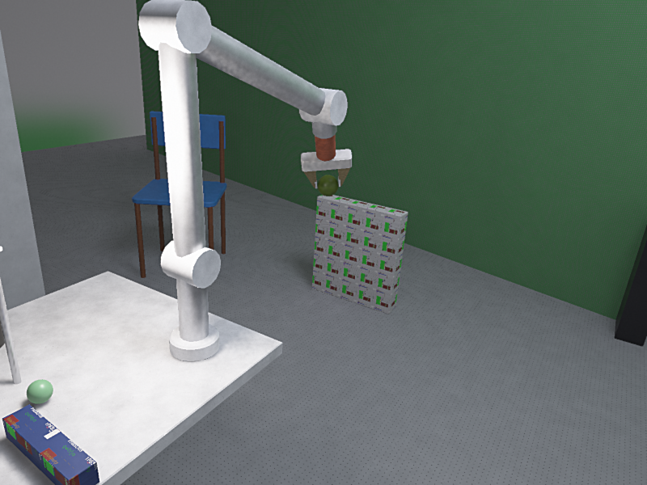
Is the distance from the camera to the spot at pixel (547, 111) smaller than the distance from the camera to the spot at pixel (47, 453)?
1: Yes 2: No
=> 2
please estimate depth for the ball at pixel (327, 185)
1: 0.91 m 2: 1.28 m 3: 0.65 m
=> 2
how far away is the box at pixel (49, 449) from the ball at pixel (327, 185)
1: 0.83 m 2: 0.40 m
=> 1
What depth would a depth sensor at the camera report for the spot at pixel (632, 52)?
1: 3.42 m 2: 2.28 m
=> 2
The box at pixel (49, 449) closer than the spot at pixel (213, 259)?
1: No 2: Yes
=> 2
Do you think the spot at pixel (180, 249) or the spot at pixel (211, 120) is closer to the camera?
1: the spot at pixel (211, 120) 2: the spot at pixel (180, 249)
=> 2
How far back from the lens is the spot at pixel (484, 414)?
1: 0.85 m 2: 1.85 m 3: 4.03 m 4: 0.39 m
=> 2
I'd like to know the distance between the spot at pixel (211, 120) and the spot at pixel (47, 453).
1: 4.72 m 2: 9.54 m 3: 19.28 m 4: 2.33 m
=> 4
